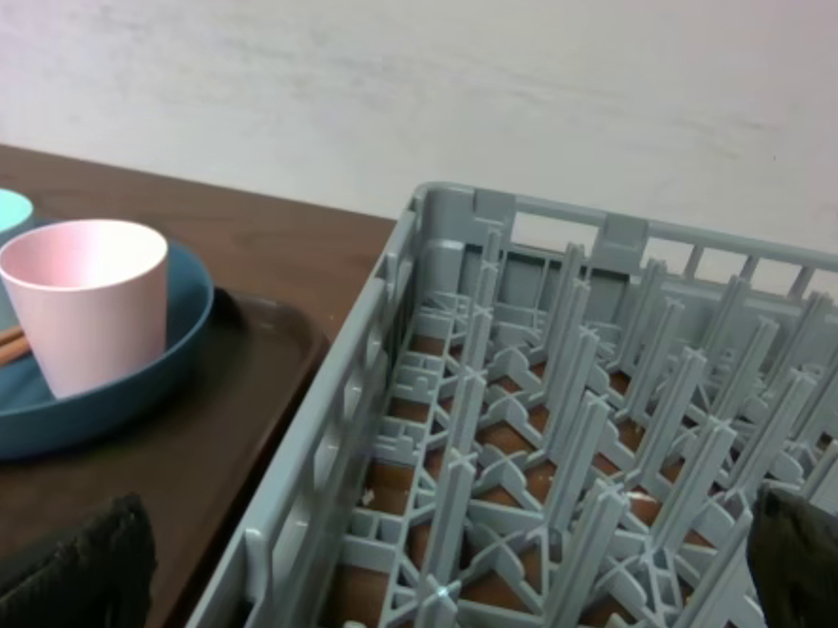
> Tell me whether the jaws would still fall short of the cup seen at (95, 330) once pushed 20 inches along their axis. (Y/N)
N
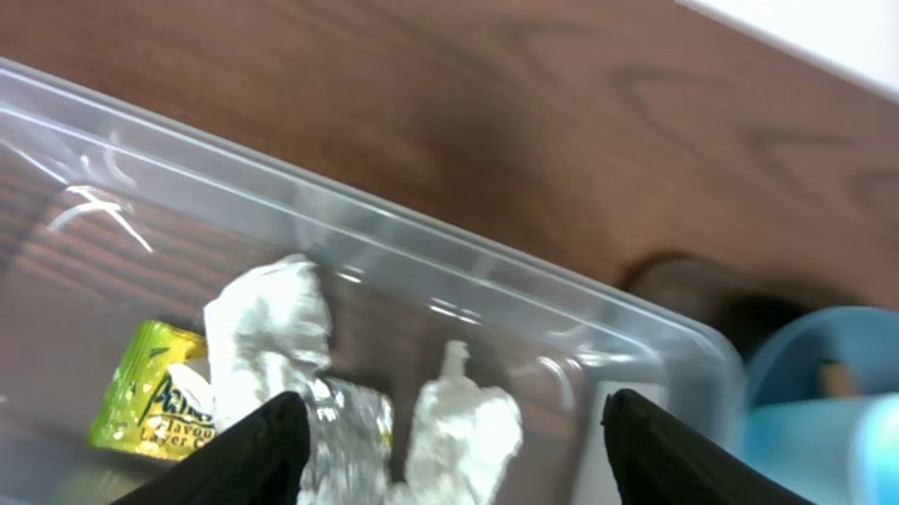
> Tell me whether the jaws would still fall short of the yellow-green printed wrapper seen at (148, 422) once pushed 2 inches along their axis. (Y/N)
Y
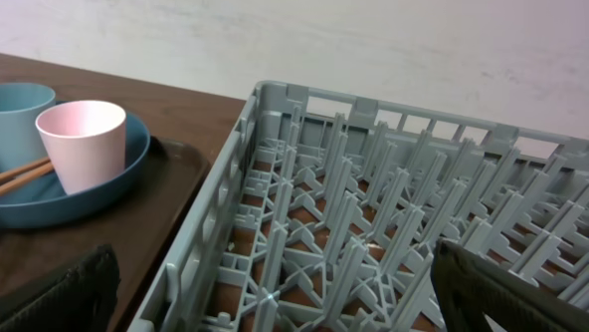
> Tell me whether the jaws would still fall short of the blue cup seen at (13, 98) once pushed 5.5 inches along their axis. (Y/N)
Y
